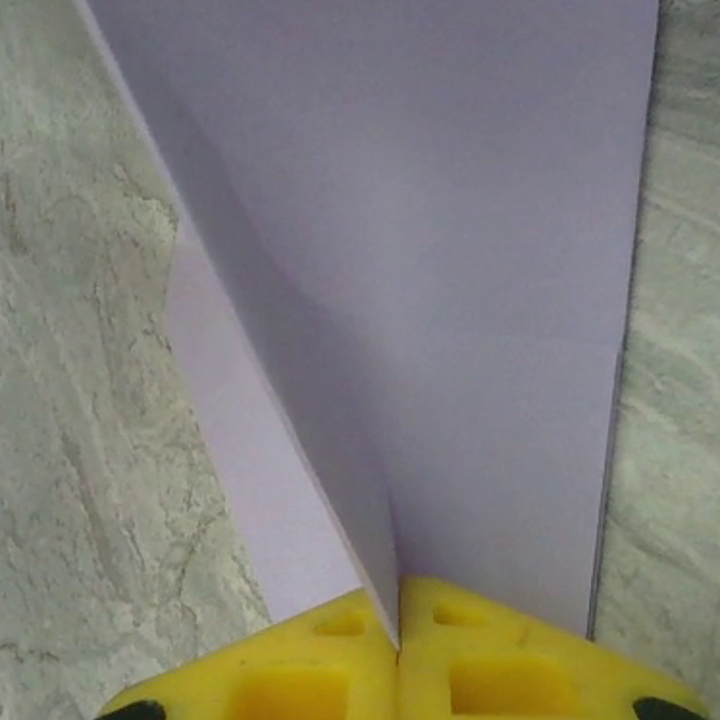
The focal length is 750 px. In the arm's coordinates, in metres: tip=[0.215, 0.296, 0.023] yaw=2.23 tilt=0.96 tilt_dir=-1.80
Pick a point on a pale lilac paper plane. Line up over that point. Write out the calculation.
Pale lilac paper plane: pixel (382, 76)
Going straight down, the gripper lands at: (440, 614)
Offset right in the image: about -0.003 m
Offset up in the image: about 0.078 m
Image right, in the arm's axes = (cos(yaw), sin(yaw)) = (cos(2.23), sin(2.23)) = (-0.612, 0.790)
Image up, in the arm's axes = (-sin(yaw), cos(yaw)) = (-0.790, -0.612)
Move = offset right * image right + offset up * image up = -0.003 * (-0.612, 0.790) + 0.078 * (-0.790, -0.612) = (-0.060, -0.050) m
Goal = tip + move = (0.215, 0.296) + (-0.060, -0.050) = (0.155, 0.246) m
Length of the move = sqrt((-0.060)^2 + (-0.050)^2) = 0.078 m
Lined up to begin with (within 0.02 m)? 0.078 >= 0.02, so no
